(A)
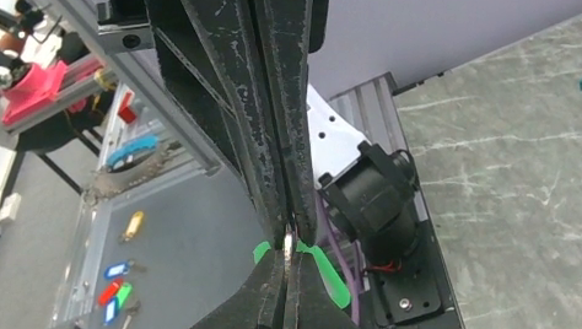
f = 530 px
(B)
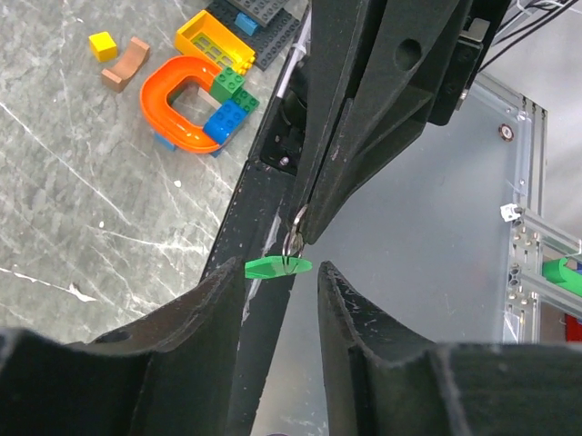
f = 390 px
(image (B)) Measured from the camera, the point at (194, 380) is 7.7 centimetres away.
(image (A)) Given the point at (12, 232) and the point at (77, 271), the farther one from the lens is the point at (12, 232).
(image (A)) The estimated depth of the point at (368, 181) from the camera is 48.8 centimetres.
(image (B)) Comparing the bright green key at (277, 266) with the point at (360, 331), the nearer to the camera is the point at (360, 331).
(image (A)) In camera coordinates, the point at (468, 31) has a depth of 74.8 centimetres.
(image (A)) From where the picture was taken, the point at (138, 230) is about 84.2 centimetres away.
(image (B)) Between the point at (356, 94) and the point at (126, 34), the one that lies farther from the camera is the point at (126, 34).
